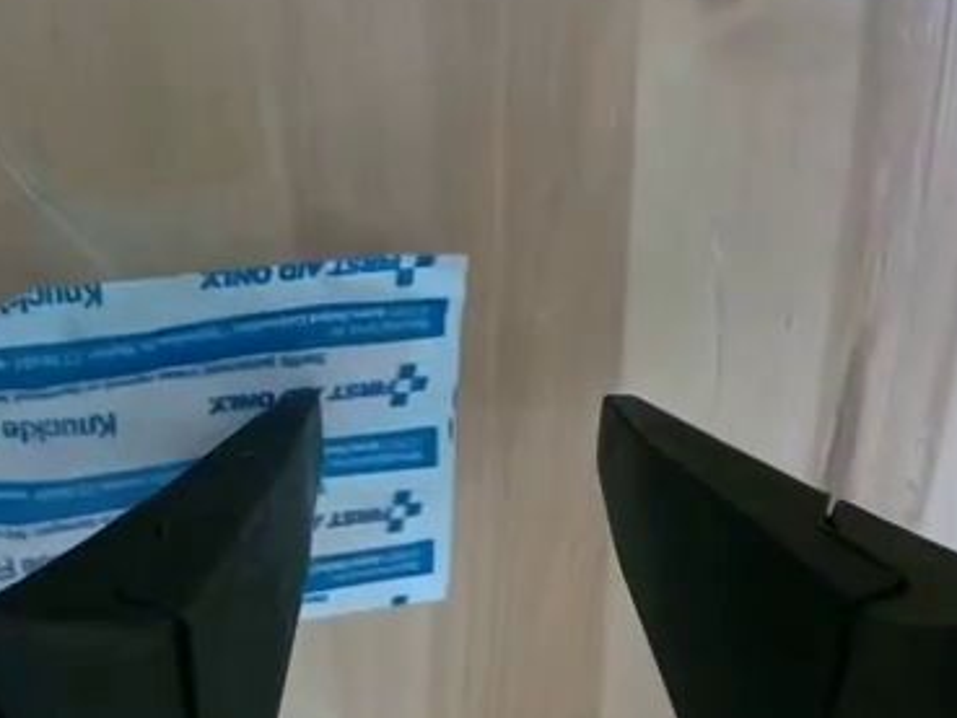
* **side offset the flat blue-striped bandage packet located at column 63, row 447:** Left by 0.050 meters.
